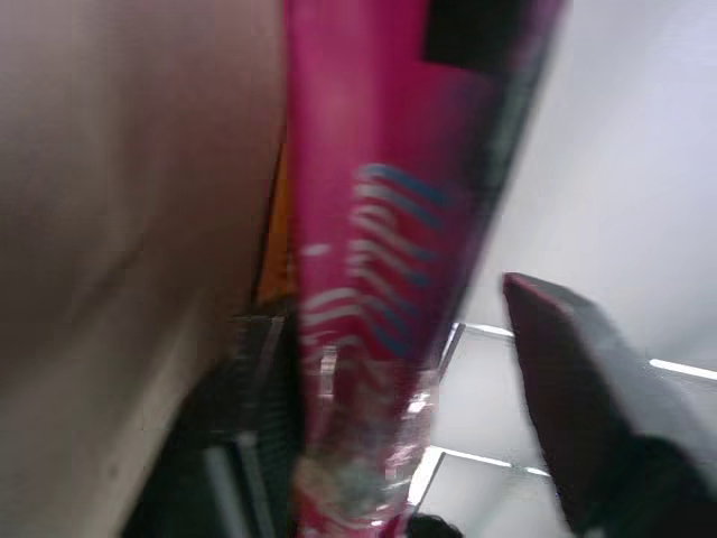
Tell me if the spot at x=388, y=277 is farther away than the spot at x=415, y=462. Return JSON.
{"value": false}
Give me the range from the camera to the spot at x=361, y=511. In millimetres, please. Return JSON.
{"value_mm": 96}
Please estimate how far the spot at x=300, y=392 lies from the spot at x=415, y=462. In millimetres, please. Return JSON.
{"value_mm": 32}
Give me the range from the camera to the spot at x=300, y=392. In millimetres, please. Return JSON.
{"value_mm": 79}
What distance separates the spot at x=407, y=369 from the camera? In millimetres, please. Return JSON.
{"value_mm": 73}
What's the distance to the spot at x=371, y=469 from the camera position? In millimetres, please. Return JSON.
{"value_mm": 88}
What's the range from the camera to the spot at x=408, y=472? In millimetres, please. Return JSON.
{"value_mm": 93}
